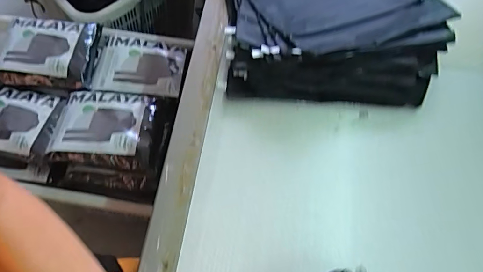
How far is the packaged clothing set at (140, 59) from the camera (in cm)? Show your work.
Opposite edges: (96, 60), (184, 73)
Real size: about 27.0 cm
Size in pixels = sqrt((184 - 96)^2 + (73 - 60)^2) = 89 px
Focal length: about 350 px
Depth = focal length * real size / size in pixels = 350 * 27.0 / 89 = 106.2 cm
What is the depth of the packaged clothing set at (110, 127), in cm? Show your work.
Opposite edges: (53, 127), (167, 141)
Real size: about 30.6 cm
Size in pixels = sqrt((167 - 53)^2 + (141 - 127)^2) = 115 px
Depth = focal length * real size / size in pixels = 350 * 30.6 / 115 = 93.1 cm
